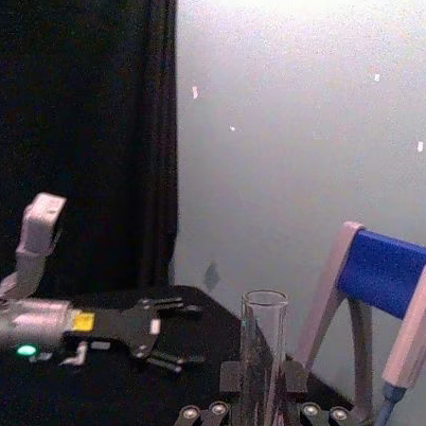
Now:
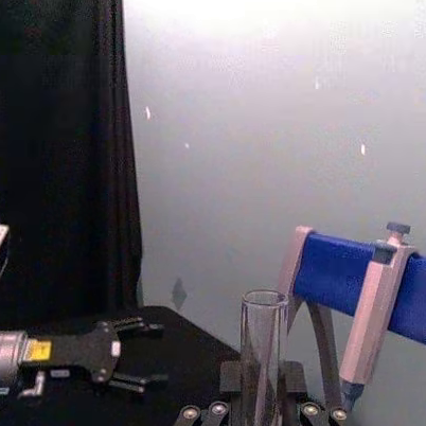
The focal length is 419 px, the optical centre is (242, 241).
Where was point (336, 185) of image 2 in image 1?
[387, 182]
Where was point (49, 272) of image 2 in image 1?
[87, 244]
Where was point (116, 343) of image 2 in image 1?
[155, 321]
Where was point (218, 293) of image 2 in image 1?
[253, 279]
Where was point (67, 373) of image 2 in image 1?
[107, 346]
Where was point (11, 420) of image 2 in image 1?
[48, 384]
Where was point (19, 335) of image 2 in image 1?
[65, 305]
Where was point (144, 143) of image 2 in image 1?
[189, 123]
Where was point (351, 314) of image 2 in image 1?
[398, 316]
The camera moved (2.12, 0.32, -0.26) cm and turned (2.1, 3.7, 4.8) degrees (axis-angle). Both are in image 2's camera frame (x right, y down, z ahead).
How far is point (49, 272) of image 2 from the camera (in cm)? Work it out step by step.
Match in image 1: (87, 244)
Lens distortion: small
With the camera's turn undone = (87, 244) rotated by (-2.1, -3.7, -4.8) degrees = (57, 274)
Parallax in x = 57 - 49 = 8 px, too small to triangulate
Depth: about 100.1 cm
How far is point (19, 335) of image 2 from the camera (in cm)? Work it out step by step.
Match in image 1: (65, 305)
Lens distortion: small
With the camera's turn undone = (65, 305) rotated by (-2.1, -3.7, -4.8) degrees = (38, 339)
Parallax in x = 38 - 19 = 19 px
Pixels from centre = 38 - 242 = -204 px
Depth = (focal length * move right - pixels from centre * move ahead) / parallax = (419 * 2.12 - (-204) * (-0.26)) / 19 = (888.28 - 53.04) / 19 = 835.24 / 19 = 44.0 cm
